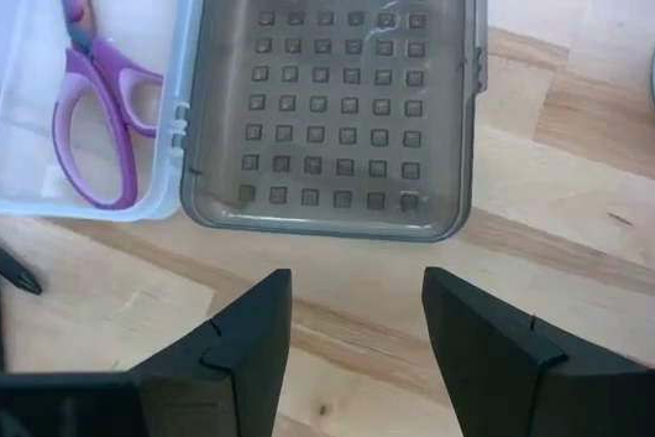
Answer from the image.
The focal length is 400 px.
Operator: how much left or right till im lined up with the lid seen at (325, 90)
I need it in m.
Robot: left 0.013 metres
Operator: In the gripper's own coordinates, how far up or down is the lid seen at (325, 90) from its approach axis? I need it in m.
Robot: up 0.046 metres
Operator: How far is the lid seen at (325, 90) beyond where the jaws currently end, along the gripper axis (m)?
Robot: approx. 0.134 metres
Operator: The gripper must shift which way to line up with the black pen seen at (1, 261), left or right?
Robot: left
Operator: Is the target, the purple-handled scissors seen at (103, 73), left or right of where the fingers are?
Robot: left
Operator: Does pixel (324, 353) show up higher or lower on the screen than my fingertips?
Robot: lower
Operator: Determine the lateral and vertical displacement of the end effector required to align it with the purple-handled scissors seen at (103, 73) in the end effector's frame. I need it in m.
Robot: left 0.139 metres; up 0.056 metres
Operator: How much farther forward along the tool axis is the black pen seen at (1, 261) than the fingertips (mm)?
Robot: approx. 101 millimetres
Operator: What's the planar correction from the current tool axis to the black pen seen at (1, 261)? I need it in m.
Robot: left 0.190 metres; down 0.040 metres
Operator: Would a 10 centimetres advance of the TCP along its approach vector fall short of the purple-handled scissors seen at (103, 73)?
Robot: yes
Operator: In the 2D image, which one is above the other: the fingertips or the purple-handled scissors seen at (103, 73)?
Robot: the purple-handled scissors seen at (103, 73)
